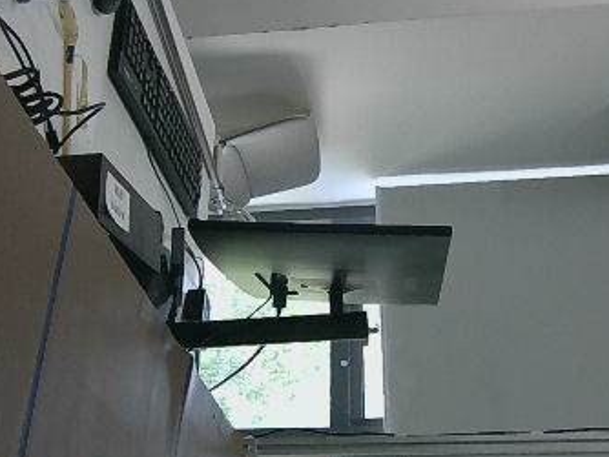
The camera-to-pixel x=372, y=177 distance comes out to 2.98 m.
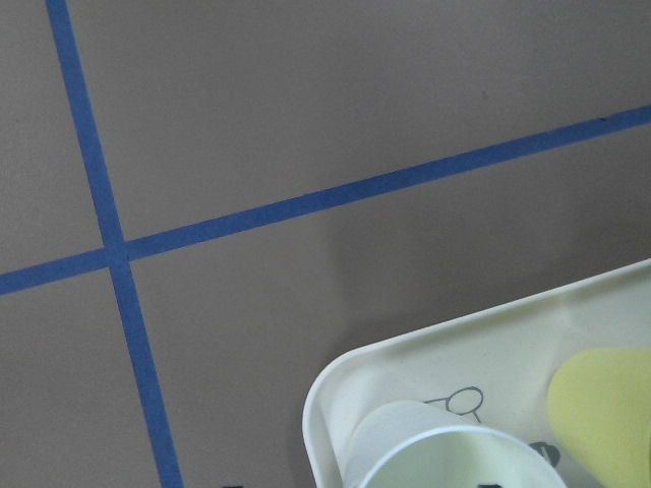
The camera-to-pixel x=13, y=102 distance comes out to 0.23 m.
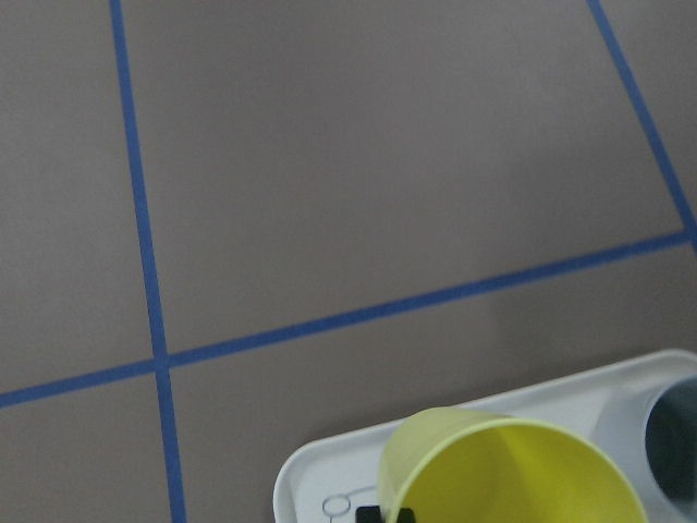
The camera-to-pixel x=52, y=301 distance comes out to 0.38 m.
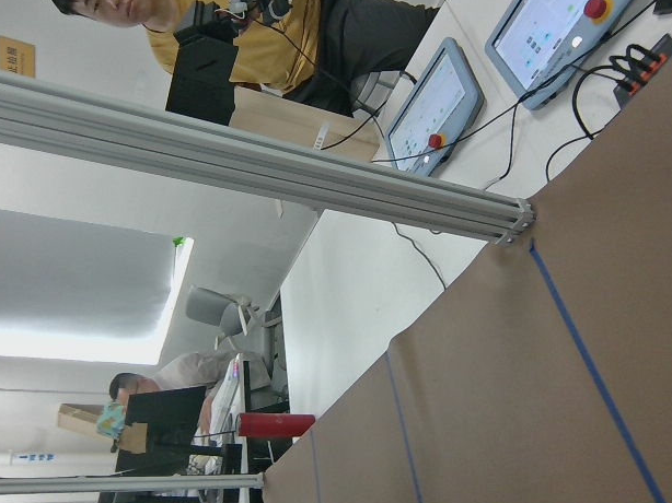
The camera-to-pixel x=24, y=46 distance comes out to 2.29 m.
